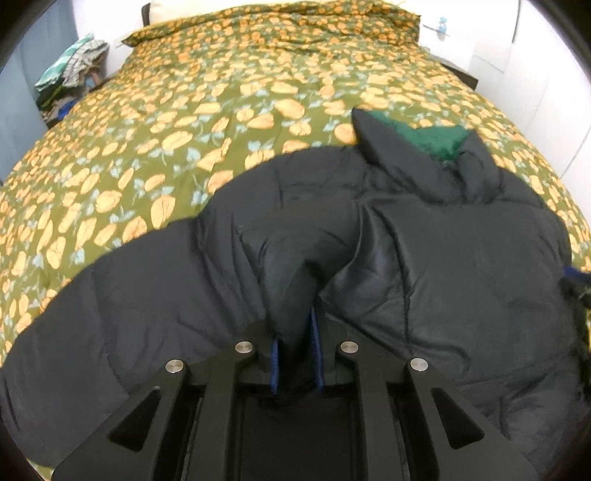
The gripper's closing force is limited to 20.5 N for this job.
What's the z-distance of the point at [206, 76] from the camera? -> 40.9 centimeters
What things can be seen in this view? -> Dark jacket, leaf-patterned bedcover, gripper fingers, pile of cloth, blue-grey curtain
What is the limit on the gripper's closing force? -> The gripper's closing force is limited to 20.5 N.
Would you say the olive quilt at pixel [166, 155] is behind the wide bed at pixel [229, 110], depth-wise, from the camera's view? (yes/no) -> no
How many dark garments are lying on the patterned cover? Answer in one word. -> One
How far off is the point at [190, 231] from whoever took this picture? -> 16.1 centimeters
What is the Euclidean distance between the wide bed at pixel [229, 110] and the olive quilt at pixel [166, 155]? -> 11.9 centimeters
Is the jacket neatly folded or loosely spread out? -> Loosely spread and rumpled
